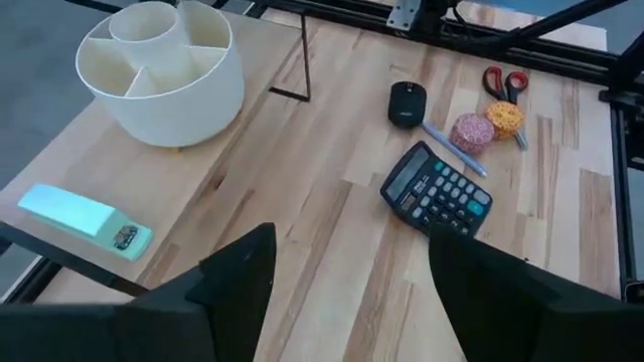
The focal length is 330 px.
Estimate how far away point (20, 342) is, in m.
0.035
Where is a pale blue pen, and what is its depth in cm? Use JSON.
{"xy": [428, 127], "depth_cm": 57.3}
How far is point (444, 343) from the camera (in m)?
0.400
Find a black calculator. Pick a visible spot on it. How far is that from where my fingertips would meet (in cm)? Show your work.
Where the fingertips would meet: at (354, 240), depth ≈ 11.0 cm
Black calculator: at (430, 195), depth ≈ 46.8 cm
Ahead = object depth − fingertip depth = 46.8 − 11.0 = 35.8 cm
Right of the fingertips ≈ 14.2 cm
Down from the fingertips ≈ -0.2 cm
Total distance = √(ahead² + right² + down²) = √(35.8² + 14.2² + (-0.2)²) = 38.5 cm
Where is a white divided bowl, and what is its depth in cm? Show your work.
Pixel: (159, 63)
Edges: (104, 104), (232, 40)
Apparent size = √((232 − 104)² + (104 − 40)²) = 143 px
Actual size ≈ 14.3 cm
Distance = focal length × actual size / apparent size = 330 × 14.3 / 143 = 33.0 cm
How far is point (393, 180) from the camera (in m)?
0.470
